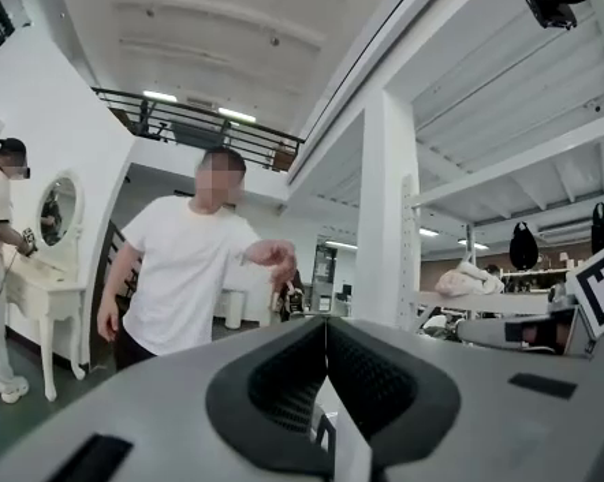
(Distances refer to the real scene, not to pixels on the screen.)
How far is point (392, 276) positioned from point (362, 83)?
151.3cm

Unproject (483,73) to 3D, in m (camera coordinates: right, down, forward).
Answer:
(1.360, -1.262, 0.900)

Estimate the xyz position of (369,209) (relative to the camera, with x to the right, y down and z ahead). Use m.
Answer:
(0.350, -0.161, 1.022)

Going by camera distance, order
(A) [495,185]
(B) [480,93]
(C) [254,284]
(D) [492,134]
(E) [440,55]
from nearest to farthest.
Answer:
(A) [495,185] < (E) [440,55] < (B) [480,93] < (D) [492,134] < (C) [254,284]

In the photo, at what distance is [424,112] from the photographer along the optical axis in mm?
1475

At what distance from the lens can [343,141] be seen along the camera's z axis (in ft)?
5.60

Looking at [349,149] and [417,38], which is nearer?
[417,38]

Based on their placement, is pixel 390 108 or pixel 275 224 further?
pixel 275 224

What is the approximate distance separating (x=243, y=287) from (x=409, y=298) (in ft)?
13.38

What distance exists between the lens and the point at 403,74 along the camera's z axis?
91.4cm

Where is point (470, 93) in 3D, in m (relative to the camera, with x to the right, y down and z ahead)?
(1.392, -1.214, 1.116)

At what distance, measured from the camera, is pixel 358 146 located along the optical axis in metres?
1.78

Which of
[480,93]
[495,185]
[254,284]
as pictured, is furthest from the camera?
[254,284]

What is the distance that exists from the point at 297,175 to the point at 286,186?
0.56 m

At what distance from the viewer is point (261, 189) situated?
11.475ft

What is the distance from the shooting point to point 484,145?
5.420 ft

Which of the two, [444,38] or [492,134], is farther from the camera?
[492,134]

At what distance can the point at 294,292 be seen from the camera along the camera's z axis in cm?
365.7

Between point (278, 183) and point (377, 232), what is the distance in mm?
2934

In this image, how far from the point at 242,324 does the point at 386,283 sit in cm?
408.1

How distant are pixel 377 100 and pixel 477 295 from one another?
1244mm

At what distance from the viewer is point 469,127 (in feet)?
4.87

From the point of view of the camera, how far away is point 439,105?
135.2 cm
